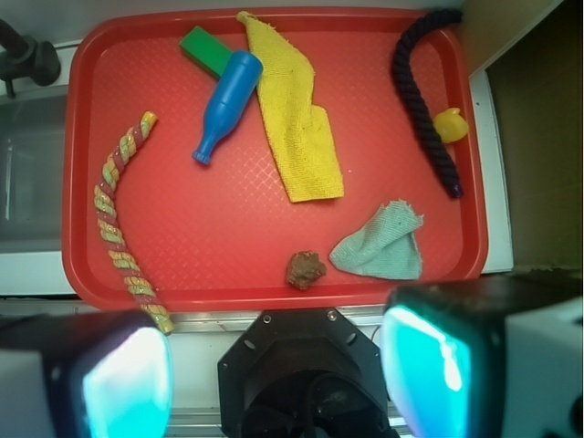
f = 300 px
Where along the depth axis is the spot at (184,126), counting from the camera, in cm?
Around 30 cm
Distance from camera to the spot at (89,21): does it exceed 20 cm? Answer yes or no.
Yes
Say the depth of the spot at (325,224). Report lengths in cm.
Around 30 cm
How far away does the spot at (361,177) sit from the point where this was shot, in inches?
Around 12 in
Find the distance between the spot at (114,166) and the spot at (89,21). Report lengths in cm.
Around 16 cm
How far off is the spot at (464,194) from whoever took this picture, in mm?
Around 298 mm
